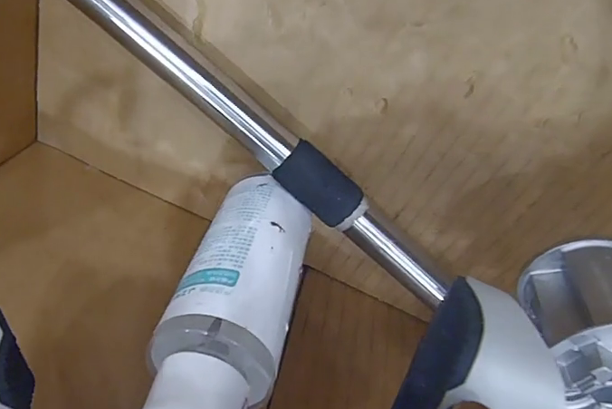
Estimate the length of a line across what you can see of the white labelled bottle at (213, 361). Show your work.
Actual size ≈ 3.7 cm
Endpoints: (152, 339), (273, 383)
Size in the image = √((273 − 152)² + (383 − 339)²) = 129 px
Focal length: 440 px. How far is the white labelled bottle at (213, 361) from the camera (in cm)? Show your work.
Depth = focal length × actual size / size in the image = 440 × 3.7 / 129 = 12.6 cm
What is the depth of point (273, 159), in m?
0.169
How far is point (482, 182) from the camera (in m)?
0.166
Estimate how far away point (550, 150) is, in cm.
15.3
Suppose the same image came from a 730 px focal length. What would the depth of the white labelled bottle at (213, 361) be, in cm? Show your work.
Depth = focal length × actual size / size in the image = 730 × 3.7 / 129 = 20.9 cm
